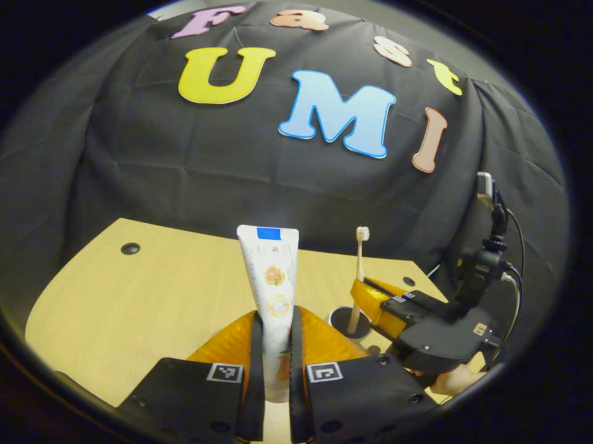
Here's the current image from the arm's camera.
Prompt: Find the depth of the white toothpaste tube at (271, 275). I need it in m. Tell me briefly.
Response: About 0.109 meters.

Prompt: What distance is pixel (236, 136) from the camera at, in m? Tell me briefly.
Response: 0.604 meters.

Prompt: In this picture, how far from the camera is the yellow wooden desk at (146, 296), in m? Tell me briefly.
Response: Roughly 0.310 meters from the viewpoint.

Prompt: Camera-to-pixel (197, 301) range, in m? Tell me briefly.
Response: 0.362 meters.

